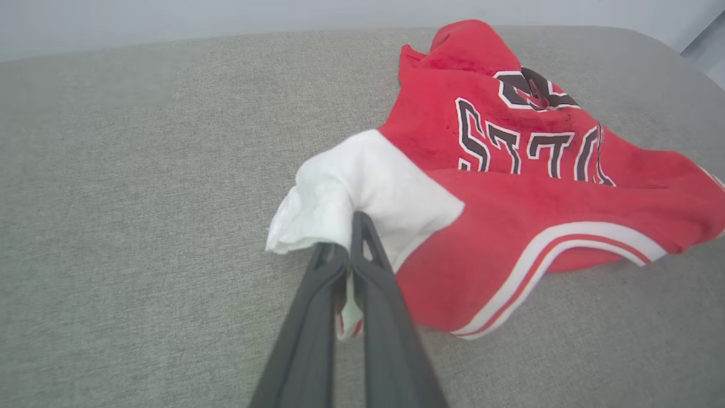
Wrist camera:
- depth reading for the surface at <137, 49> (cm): 30.6
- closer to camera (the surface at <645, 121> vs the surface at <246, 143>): surface at <246, 143>
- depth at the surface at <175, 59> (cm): 29.5
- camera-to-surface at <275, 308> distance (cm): 17.4
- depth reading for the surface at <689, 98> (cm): 35.3
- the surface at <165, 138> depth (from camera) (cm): 23.1
